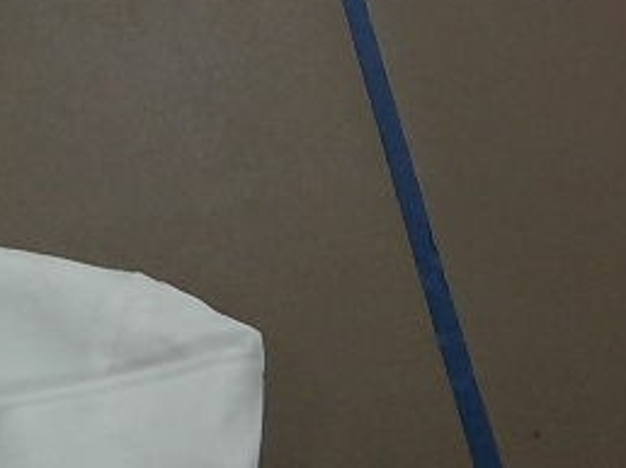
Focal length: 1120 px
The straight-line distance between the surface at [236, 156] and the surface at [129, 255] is 6 cm.
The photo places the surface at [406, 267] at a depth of 43 cm.
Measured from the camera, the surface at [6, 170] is 41 cm away.
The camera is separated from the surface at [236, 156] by 43 cm.
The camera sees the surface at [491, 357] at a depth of 43 cm.
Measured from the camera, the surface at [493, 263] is 44 cm away.
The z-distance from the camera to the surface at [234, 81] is 44 cm.
